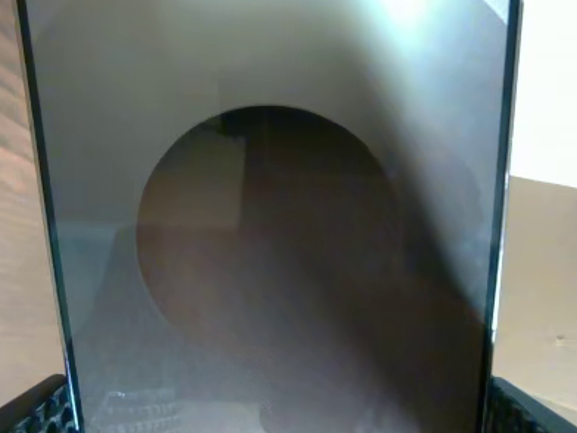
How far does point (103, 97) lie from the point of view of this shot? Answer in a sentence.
In this image, the depth of point (103, 97) is roughly 8.2 cm.
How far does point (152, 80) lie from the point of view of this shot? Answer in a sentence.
In this image, the depth of point (152, 80) is roughly 8.2 cm.
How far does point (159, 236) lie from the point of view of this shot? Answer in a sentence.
In this image, the depth of point (159, 236) is roughly 8.7 cm.
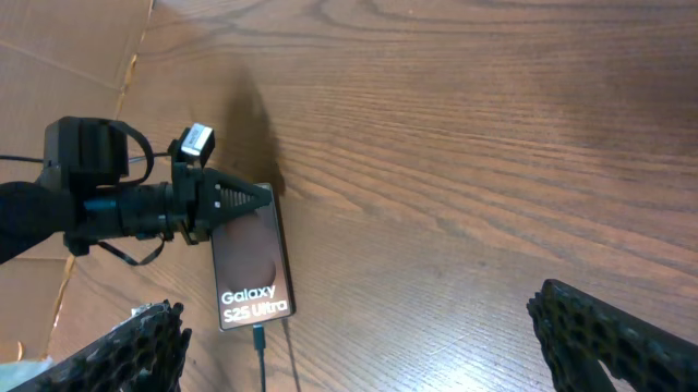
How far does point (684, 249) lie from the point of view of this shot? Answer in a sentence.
In this image, the depth of point (684, 249) is roughly 22.7 cm.
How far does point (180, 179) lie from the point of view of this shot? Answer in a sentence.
In this image, the depth of point (180, 179) is roughly 36.0 cm.
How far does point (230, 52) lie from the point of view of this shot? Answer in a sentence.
In this image, the depth of point (230, 52) is roughly 56.0 cm.
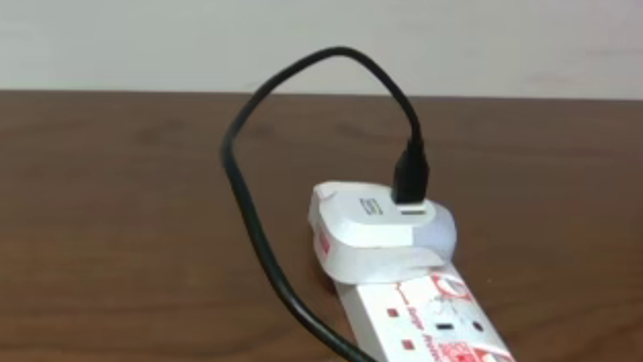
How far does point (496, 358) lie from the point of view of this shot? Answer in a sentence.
In this image, the depth of point (496, 358) is roughly 31.6 cm.
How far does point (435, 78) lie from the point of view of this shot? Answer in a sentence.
In this image, the depth of point (435, 78) is roughly 66.6 cm.
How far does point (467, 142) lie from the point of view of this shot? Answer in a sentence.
In this image, the depth of point (467, 142) is roughly 56.5 cm.
